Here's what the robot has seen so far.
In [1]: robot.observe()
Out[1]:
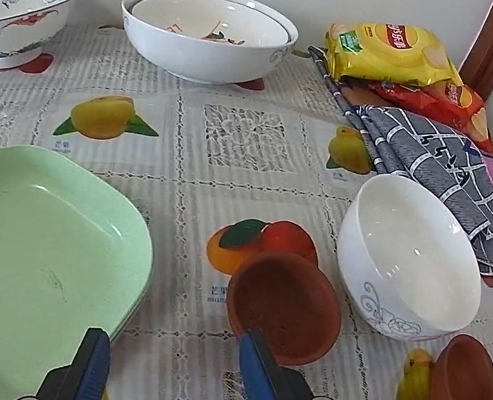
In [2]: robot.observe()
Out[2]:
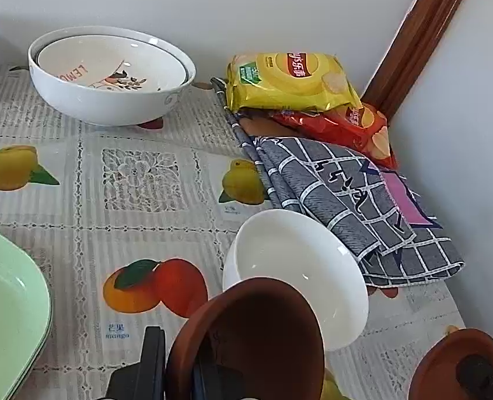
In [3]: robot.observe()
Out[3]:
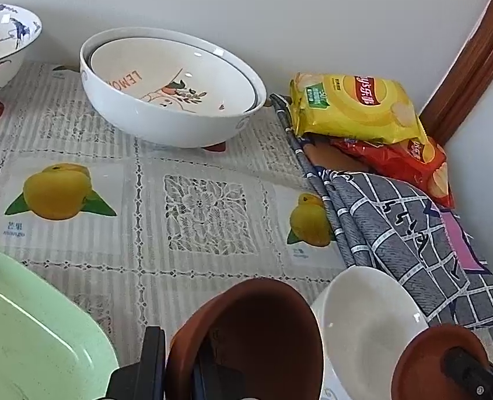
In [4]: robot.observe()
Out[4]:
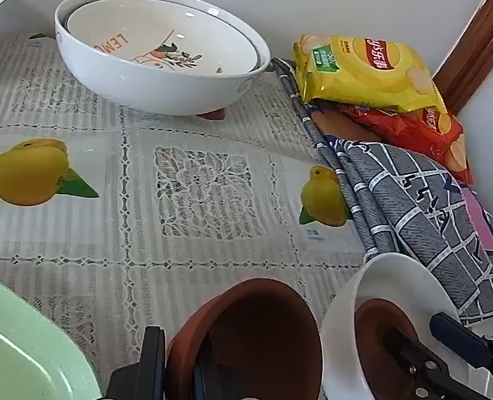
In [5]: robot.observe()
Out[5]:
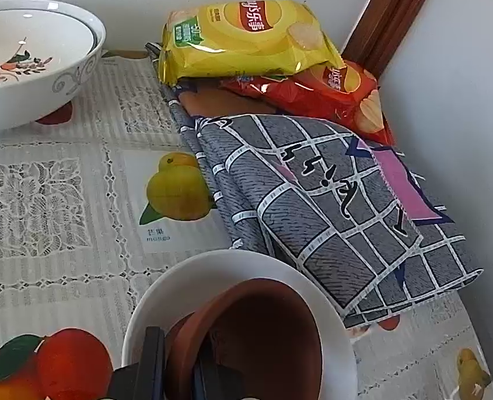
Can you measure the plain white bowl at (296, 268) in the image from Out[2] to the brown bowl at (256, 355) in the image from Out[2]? It's about 18.2cm.
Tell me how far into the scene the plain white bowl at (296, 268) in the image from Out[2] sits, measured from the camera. Looks like 30.7cm.
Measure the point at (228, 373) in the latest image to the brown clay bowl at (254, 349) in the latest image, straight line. Best guess: 4.4cm.
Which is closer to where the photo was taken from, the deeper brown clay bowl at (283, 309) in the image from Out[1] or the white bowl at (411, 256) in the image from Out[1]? the deeper brown clay bowl
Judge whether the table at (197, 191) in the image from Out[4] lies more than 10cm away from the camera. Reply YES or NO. YES.
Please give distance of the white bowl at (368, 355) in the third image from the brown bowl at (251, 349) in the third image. My estimate is 20.3cm.
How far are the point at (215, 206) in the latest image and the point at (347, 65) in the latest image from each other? I'd say 26.7cm.
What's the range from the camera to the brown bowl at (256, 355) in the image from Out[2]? Its depth is about 12.9cm.
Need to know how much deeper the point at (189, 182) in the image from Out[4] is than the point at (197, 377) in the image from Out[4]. It's 18.2cm deeper.
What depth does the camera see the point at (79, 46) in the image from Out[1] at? The point at (79, 46) in the image from Out[1] sits about 38.1cm away.
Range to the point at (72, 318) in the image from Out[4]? 17.1cm from the camera.
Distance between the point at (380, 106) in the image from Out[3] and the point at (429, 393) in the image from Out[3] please ~35.6cm
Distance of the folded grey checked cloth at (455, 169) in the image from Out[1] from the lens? Depth: 36.5cm.
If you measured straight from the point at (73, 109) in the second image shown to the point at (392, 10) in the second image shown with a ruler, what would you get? Close to 59.8cm.
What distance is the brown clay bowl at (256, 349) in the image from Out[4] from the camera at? I'd say 13.2cm.
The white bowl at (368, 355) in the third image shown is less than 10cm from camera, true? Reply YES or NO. NO.
